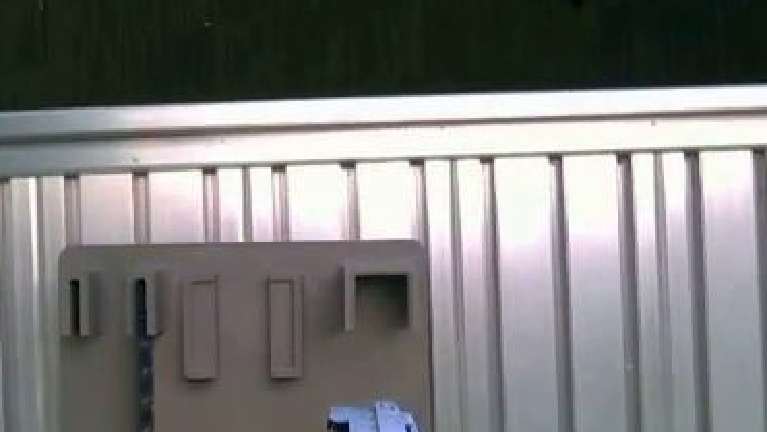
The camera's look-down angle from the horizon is 85°.
